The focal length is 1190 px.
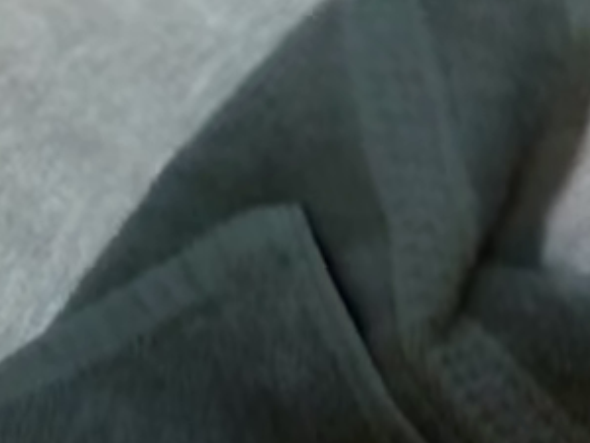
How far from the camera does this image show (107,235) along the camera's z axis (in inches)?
13.65

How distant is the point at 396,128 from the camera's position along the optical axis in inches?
12.69

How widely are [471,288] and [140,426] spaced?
95 millimetres

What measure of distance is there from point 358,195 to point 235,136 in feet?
0.130

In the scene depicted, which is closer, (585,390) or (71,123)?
(585,390)

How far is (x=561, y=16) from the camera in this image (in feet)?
1.073

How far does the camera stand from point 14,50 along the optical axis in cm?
36.0

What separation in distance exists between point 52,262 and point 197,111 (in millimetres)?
62

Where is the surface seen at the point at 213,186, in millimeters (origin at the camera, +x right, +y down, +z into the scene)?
(-23, -10, 333)

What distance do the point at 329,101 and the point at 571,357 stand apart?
0.302ft

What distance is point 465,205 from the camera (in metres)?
0.316

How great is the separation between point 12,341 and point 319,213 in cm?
10.1

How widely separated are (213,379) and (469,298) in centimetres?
7.0

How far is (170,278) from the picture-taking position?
1.072 feet

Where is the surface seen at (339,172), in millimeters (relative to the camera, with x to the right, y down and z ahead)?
(12, -13, 324)

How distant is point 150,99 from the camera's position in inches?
13.78

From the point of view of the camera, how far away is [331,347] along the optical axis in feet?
1.019

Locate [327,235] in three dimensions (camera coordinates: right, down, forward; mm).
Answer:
(9, 4, 322)

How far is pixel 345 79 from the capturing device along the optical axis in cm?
32.8
